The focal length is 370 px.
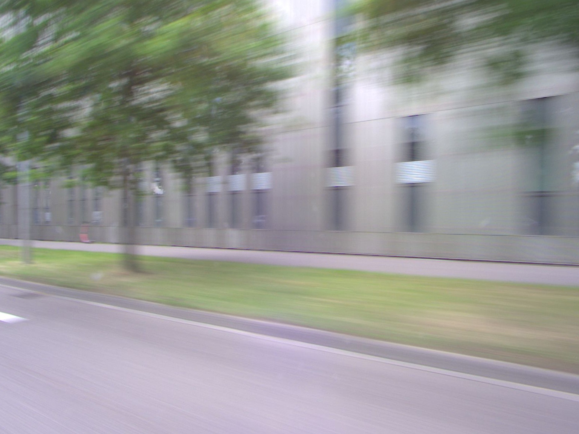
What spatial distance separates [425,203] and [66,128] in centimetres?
1065

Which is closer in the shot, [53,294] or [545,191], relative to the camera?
[53,294]

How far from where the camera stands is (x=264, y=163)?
12.3 m

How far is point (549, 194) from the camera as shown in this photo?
410 inches

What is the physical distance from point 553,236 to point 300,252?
7883 millimetres

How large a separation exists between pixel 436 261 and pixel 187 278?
7441 millimetres

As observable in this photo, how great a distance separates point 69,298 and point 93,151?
5342 mm

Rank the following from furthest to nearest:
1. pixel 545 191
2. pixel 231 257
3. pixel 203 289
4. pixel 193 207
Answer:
1. pixel 193 207
2. pixel 231 257
3. pixel 545 191
4. pixel 203 289

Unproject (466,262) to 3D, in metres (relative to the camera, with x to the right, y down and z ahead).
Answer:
(5.22, 1.31, 11.03)

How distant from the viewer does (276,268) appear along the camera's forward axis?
1009cm

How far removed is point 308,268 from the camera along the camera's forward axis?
10083mm

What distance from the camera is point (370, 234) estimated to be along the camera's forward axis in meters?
12.8

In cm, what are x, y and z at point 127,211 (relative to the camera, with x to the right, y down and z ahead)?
(-388, -13, 879)

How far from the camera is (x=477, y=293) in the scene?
22.6ft

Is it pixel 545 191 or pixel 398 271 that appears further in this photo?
pixel 545 191

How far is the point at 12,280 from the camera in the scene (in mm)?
8864

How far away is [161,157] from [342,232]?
666 centimetres

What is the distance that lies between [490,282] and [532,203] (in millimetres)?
4050

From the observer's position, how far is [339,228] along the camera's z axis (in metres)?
13.4

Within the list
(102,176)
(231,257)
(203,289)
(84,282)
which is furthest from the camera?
(231,257)

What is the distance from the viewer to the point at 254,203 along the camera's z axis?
15292mm

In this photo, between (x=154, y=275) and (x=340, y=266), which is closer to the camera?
(x=154, y=275)

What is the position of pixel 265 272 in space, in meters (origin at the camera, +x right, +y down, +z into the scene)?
(-0.63, 1.39, 9.54)
